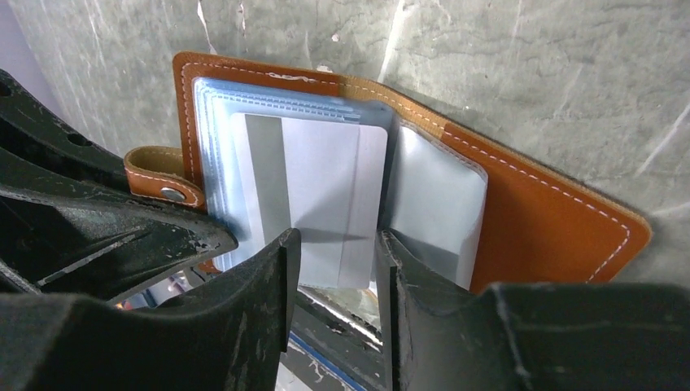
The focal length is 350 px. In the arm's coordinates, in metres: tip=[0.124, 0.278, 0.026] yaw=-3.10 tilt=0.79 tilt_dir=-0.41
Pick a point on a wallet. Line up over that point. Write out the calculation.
Wallet: at (559, 235)
Where the gripper would land: (337, 238)
Offset right in the image ≈ 0.074 m
Offset up in the image ≈ 0.030 m
Image right, in the arm's axes = (cos(yaw), sin(yaw)) = (cos(-3.10), sin(-3.10)) = (-0.999, -0.042)
Image up, in the arm's axes = (-sin(yaw), cos(yaw)) = (0.042, -0.999)
Move = offset right · image right + offset up · image up = 0.074 · (-0.999, -0.042) + 0.030 · (0.042, -0.999) = (-0.073, -0.033) m
Target = tip + move = (0.124, 0.278) + (-0.073, -0.033) = (0.051, 0.245) m
Length of the move = √((-0.073)² + (-0.033)²) = 0.080 m
Lined up to begin with (within 0.02 m)? 0.080 ≥ 0.02, so no
